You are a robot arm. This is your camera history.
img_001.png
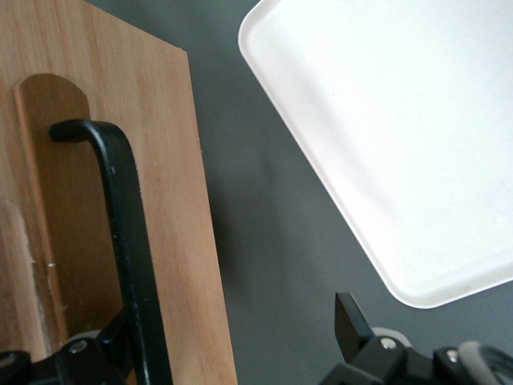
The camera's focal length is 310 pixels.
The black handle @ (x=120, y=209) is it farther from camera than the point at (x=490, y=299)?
nope
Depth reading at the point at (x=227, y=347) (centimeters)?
approx. 21.4 centimeters
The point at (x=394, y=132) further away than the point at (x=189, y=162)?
yep
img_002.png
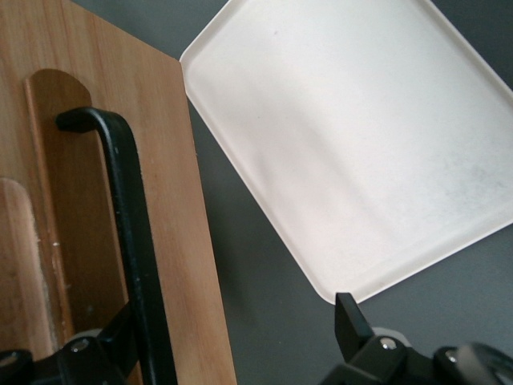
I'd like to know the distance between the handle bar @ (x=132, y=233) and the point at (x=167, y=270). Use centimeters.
approx. 6.7 centimeters
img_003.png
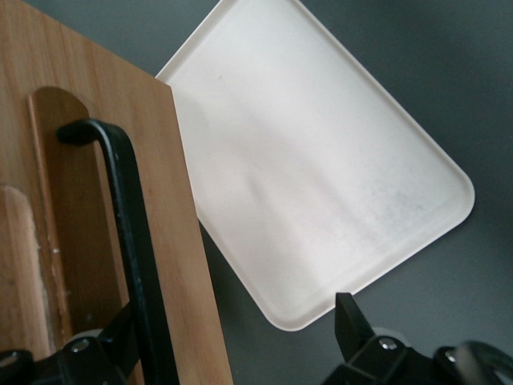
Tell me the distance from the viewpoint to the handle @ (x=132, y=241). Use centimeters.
approx. 11.9 centimeters
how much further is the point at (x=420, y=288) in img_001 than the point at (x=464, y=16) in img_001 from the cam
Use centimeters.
approx. 4.7 centimeters
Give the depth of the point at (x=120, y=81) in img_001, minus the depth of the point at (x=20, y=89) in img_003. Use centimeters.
3.9 centimeters
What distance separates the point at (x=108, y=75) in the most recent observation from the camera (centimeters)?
approx. 18.6 centimeters
